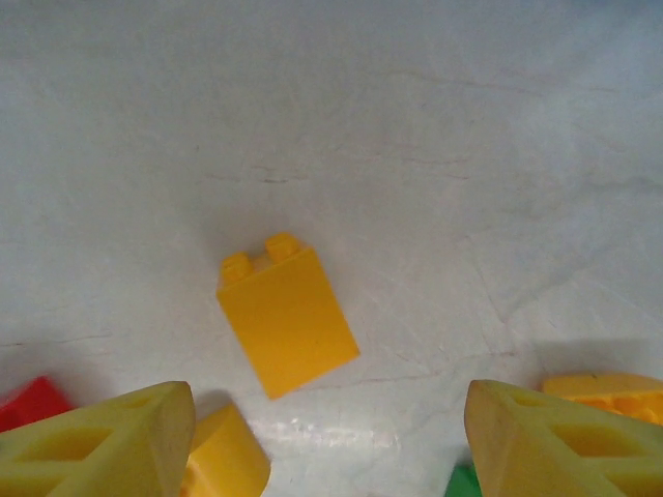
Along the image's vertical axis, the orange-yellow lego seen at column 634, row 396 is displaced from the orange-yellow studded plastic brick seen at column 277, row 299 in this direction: down.
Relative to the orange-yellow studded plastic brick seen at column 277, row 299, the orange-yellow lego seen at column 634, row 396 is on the right in the image.
